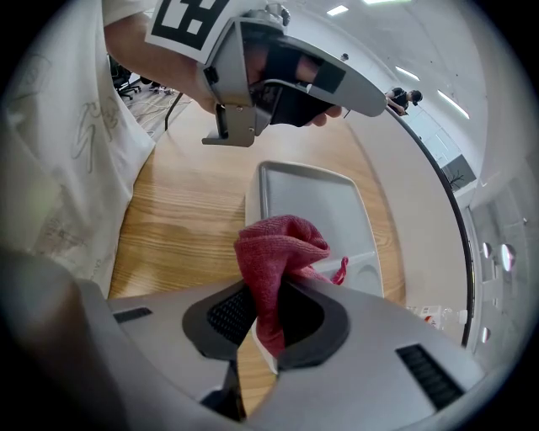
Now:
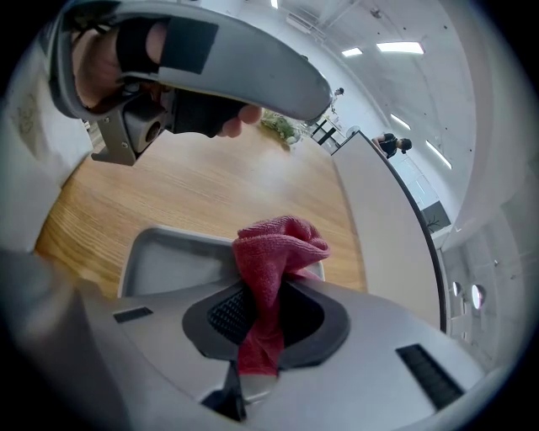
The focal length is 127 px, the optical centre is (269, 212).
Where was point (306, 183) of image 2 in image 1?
[328, 143]
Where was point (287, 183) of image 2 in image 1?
[314, 144]
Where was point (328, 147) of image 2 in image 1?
hidden
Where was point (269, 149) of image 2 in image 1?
hidden
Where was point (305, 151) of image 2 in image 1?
hidden
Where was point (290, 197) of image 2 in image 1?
[319, 154]
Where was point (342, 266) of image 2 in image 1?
[370, 206]
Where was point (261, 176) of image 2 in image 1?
[294, 141]
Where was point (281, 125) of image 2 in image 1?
hidden
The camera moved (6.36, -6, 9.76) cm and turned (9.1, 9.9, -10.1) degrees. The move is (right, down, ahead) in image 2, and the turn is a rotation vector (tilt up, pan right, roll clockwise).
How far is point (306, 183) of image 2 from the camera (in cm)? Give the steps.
Match in image 1: (328, 143)
Lens distortion: too large to triangulate
Depth by eye ≈ 40.6 cm
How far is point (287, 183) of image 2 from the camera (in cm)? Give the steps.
Match in image 1: (314, 144)
Lens distortion: too large to triangulate
Depth by eye ≈ 34.8 cm
